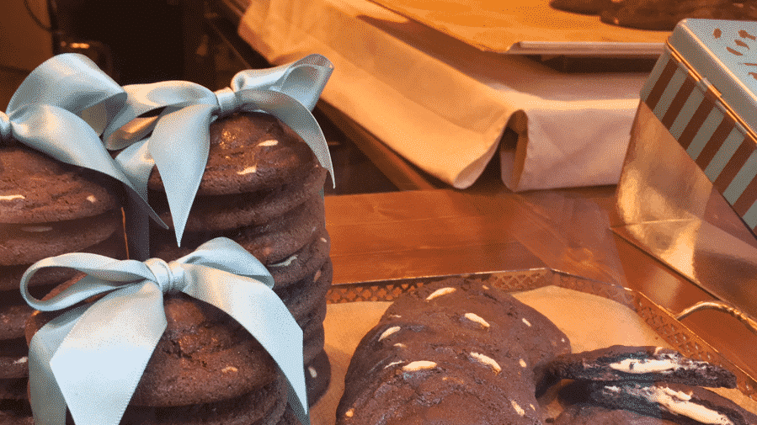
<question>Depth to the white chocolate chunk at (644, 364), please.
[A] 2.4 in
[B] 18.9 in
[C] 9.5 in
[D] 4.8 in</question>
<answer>[B] 18.9 in</answer>
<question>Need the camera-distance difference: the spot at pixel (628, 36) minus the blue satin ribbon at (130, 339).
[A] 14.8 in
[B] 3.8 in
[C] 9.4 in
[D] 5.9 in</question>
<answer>[D] 5.9 in</answer>
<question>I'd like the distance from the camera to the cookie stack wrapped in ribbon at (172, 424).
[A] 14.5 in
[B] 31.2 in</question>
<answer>[A] 14.5 in</answer>
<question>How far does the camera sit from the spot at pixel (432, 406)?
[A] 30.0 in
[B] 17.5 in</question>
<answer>[B] 17.5 in</answer>
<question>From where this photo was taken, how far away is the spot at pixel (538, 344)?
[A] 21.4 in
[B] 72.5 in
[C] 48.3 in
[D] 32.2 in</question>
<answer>[A] 21.4 in</answer>
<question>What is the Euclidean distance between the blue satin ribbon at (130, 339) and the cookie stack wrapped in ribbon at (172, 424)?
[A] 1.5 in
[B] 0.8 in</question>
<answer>[A] 1.5 in</answer>
